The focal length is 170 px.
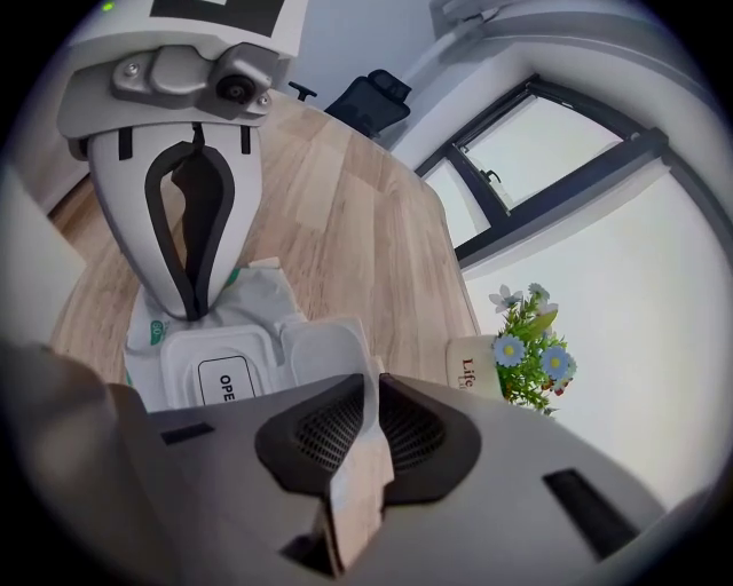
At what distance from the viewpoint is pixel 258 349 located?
0.291 feet

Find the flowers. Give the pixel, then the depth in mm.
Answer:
(517,358), 149 mm

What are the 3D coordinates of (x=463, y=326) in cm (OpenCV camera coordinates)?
(19.2, 7.2, 33.3)

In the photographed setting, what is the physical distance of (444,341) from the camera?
27.6 cm

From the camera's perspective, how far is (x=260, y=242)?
0.511ft

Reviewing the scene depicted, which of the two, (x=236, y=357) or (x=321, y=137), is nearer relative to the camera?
(x=236, y=357)

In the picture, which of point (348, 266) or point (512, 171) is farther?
point (512, 171)

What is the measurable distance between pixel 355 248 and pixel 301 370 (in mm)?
167

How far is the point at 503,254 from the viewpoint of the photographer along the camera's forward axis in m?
0.65

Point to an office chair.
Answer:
(372,97)

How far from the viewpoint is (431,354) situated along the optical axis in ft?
0.80

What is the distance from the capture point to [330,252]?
205 mm

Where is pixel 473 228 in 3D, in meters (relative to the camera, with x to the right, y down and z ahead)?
(0.508, -0.316, 0.756)

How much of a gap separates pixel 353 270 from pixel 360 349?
4.64 inches

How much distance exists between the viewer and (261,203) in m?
0.17

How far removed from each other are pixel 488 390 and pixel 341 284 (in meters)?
0.24

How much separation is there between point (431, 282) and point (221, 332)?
1.032 ft

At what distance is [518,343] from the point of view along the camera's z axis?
0.15m

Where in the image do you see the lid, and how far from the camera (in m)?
(223, 383), 0.067 m

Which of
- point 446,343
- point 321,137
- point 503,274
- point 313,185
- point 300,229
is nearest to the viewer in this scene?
point 300,229
